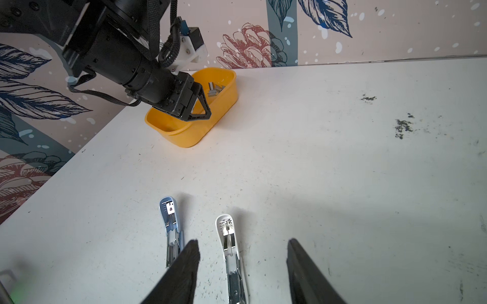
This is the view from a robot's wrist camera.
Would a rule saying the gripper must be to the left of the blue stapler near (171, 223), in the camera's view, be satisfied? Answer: No.
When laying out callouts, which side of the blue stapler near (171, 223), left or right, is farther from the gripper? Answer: Left.
